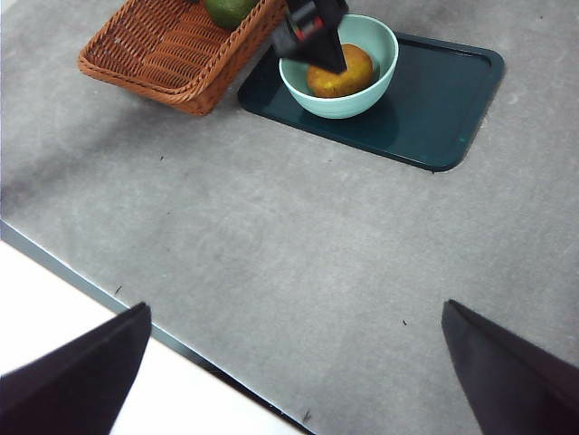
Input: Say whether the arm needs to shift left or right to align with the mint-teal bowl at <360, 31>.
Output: right
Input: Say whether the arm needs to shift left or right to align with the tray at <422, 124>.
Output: right
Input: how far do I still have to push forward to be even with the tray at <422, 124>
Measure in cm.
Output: 32.1 cm
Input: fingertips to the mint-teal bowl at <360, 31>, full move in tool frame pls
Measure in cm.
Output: 6.7 cm to the right, 9.8 cm up, 37.3 cm forward
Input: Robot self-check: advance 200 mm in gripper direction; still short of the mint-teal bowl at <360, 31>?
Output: yes
